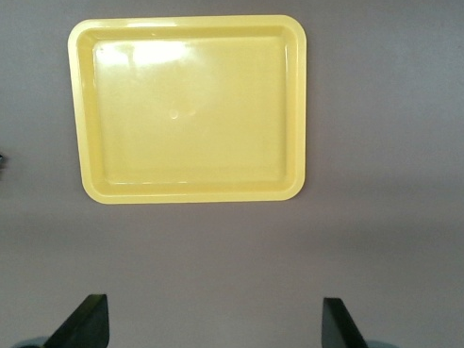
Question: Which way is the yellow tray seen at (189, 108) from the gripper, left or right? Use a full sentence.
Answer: In this image, the yellow tray seen at (189, 108) sits on the gripper's left.

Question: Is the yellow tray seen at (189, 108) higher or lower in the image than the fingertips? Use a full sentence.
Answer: In the image, the yellow tray seen at (189, 108) appears higher than the fingertips.

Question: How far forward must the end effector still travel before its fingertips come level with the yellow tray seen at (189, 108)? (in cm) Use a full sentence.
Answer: Along where the gripper points, the separation between its tips and the yellow tray seen at (189, 108) is 40.4 centimeters.

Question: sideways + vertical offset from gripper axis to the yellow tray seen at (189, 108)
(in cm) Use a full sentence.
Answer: The sideways and vertical offset from the gripper's axis to the yellow tray seen at (189, 108) is 6.7 centimeters to the left and 10.8 centimeters up.

